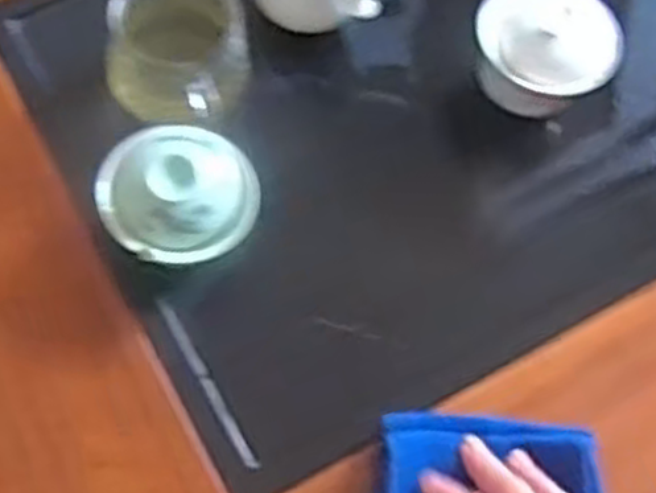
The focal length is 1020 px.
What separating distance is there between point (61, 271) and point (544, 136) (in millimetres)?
361

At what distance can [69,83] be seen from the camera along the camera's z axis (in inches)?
26.83

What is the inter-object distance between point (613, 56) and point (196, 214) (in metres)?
0.282

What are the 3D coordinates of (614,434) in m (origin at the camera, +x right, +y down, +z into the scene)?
(0.174, 0.115, 0.652)

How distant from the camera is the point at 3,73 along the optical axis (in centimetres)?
67.8

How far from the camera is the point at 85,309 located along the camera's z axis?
0.616 m

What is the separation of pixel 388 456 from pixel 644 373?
0.567ft

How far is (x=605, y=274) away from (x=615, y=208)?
0.045 meters

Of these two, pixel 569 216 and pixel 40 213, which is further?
pixel 569 216

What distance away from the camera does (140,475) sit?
58.8 cm

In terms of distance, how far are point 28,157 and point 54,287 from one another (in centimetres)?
9.5

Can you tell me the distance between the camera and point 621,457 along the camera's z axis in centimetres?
65.5

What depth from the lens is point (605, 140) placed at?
2.310 feet

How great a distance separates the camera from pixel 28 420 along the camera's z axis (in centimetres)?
58.8

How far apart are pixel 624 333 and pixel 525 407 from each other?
2.98 inches

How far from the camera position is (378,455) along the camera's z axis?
58.6cm

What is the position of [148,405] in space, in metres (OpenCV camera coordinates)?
(-0.107, 0.094, 0.602)

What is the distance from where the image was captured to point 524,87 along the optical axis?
0.661 metres

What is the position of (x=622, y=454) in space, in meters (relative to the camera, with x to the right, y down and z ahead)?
(0.179, 0.127, 0.654)
